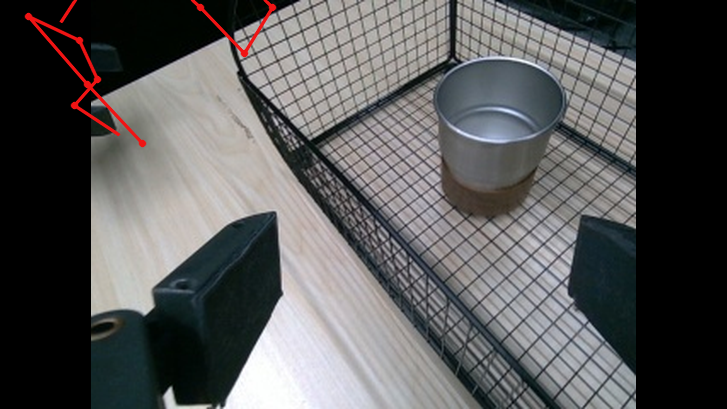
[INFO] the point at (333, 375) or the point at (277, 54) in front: The point at (333, 375).
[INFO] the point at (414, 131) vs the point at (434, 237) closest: The point at (434, 237).
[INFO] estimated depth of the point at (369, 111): 36.6 cm.
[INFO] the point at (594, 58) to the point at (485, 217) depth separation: 7.4 cm.
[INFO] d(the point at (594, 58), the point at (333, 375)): 37.4 cm.
